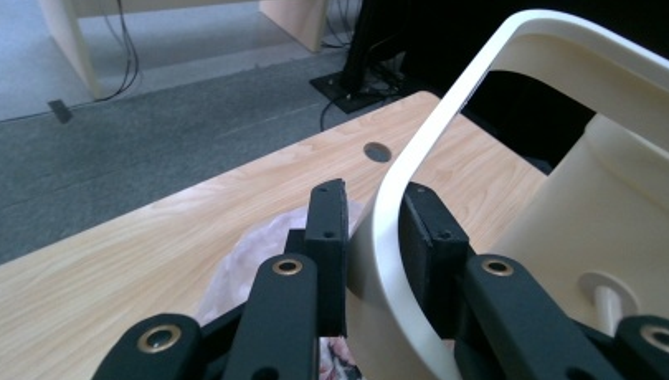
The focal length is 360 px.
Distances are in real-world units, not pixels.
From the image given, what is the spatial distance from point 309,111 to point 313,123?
0.09 metres

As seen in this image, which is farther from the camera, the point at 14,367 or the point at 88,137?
the point at 88,137

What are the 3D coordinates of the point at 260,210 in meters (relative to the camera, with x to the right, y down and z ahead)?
(-0.098, 0.027, 0.474)

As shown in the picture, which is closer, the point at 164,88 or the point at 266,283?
the point at 266,283

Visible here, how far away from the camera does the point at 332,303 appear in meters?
0.08

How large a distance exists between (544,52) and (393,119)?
50.1 centimetres

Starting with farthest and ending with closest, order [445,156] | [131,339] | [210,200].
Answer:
[445,156]
[210,200]
[131,339]

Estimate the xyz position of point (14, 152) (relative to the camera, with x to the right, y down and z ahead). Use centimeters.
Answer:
(-110.1, -12.8, 123.5)

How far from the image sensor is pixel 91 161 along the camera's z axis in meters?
1.28

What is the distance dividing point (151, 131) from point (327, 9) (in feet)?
4.06

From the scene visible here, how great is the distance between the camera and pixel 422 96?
0.75m

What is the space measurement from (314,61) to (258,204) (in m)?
1.75

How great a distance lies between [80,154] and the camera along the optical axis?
128.7 centimetres

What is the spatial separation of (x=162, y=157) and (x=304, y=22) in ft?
4.05

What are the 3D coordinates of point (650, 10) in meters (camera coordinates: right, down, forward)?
(0.887, -0.504, 0.992)

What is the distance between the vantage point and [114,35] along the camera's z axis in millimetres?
1796

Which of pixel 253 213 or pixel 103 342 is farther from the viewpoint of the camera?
pixel 253 213

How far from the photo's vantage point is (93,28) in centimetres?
178.8

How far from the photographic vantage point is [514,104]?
4.552ft

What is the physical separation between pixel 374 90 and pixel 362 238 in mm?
1957

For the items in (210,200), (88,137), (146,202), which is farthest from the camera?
(88,137)

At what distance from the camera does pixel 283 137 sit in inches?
61.72

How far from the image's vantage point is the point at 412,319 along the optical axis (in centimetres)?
7.1
